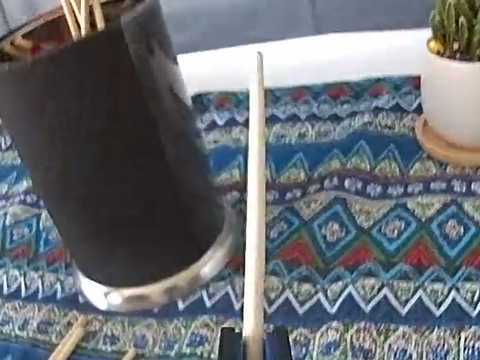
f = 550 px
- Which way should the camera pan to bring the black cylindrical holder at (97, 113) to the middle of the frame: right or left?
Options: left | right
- left
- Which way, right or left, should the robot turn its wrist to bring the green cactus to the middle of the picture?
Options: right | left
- right
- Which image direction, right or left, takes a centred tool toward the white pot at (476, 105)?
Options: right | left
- right
